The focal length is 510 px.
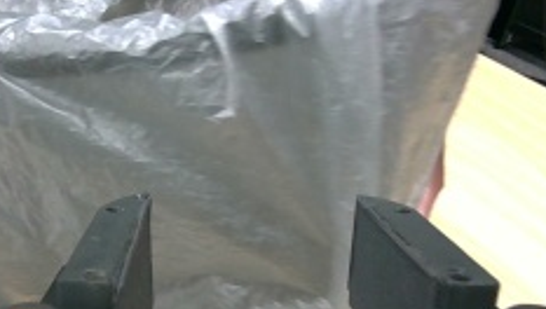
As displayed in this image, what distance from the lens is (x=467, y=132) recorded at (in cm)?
53.1

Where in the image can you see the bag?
(160, 111)

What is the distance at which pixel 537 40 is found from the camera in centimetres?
176.9

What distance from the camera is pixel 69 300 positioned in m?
0.07

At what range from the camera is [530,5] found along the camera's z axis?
1.71 m

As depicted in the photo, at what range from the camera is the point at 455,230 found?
426mm

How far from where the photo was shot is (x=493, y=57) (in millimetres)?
1852

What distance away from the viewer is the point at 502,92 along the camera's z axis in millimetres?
589

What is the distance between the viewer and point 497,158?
50.0cm
